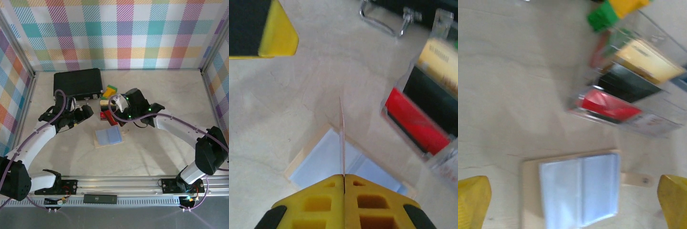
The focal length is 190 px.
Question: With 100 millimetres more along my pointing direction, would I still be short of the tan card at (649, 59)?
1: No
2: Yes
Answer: 2

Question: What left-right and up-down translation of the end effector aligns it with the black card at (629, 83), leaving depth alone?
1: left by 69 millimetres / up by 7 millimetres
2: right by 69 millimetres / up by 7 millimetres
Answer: 2

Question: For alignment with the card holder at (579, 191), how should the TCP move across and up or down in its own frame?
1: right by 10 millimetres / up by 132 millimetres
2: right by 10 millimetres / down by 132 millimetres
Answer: 2

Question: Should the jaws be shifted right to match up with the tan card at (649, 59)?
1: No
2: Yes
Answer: 2

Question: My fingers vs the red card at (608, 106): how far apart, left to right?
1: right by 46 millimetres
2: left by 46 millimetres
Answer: 1

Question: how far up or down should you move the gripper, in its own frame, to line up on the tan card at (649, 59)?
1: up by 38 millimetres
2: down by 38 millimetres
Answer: 1

